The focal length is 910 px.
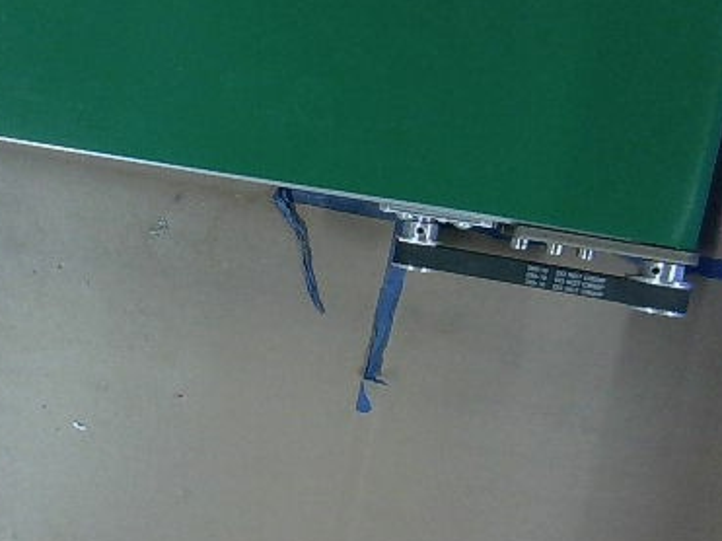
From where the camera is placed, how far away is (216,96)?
0.367 metres

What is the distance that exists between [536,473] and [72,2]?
31.2cm

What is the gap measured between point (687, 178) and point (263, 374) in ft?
0.696

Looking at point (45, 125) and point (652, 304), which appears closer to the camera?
point (45, 125)

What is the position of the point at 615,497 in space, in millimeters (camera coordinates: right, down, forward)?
(131, 117, 472)

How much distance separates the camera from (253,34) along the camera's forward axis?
0.368m

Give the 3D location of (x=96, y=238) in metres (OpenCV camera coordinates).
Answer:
(-0.129, -0.016, 0.436)

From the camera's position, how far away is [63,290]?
0.436 meters

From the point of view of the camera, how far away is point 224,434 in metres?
0.450

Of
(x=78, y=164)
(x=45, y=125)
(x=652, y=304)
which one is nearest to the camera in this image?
(x=45, y=125)

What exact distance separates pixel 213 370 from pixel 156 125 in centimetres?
13.6

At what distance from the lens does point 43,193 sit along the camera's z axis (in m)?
0.432

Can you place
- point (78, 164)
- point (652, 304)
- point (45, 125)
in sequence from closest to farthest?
point (45, 125) → point (652, 304) → point (78, 164)

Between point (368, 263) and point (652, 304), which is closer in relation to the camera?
point (652, 304)

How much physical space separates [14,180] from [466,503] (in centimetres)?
27.7

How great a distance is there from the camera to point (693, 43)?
0.384m

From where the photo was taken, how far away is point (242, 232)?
1.451 ft

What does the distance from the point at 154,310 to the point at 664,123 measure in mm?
245

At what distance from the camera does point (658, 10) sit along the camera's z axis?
382 mm

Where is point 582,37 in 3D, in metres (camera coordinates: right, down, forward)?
(0.088, -0.093, 0.380)

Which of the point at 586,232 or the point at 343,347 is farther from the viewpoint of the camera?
the point at 343,347

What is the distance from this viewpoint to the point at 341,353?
452 mm
